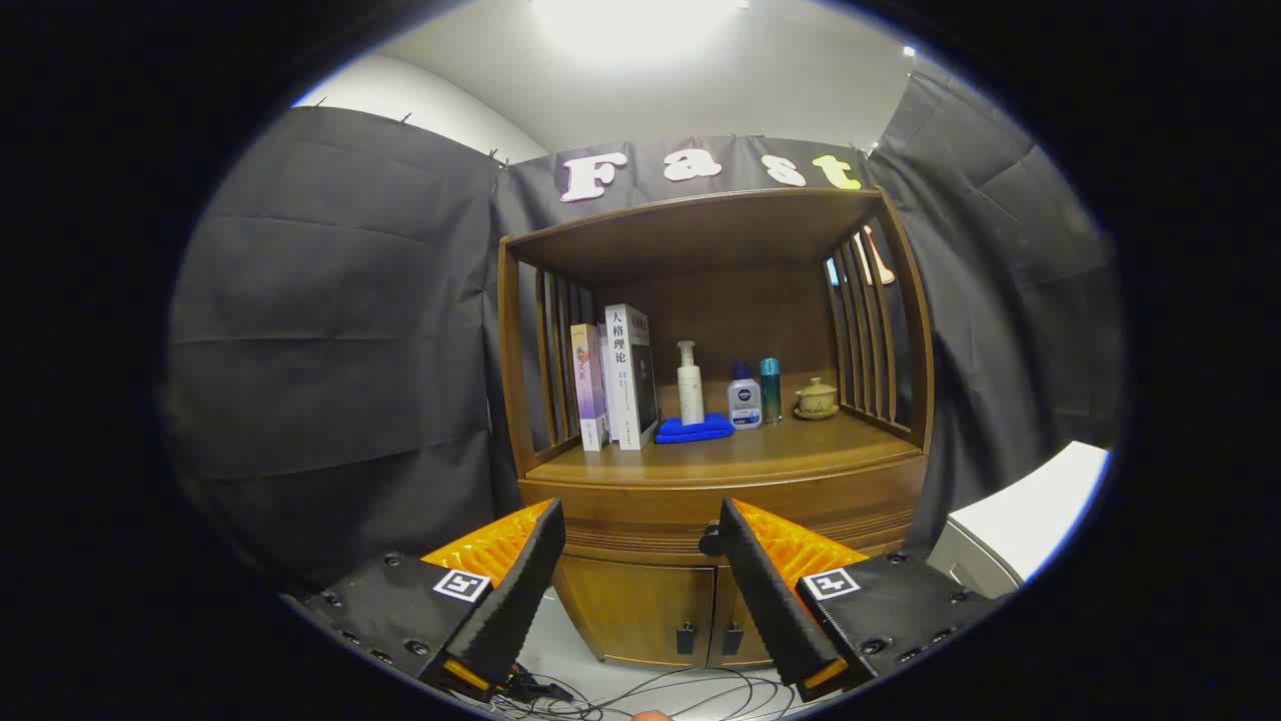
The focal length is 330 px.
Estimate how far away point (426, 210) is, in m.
0.813
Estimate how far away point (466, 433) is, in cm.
81.9
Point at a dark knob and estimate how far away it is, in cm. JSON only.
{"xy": [709, 544], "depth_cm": 31.5}
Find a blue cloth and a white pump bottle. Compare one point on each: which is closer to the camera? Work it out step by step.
Blue cloth: at (714, 429), depth ≈ 55.1 cm
White pump bottle: at (687, 374), depth ≈ 61.2 cm
Compare the depths: 55.1 < 61.2
Closer: blue cloth
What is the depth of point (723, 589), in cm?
34.4
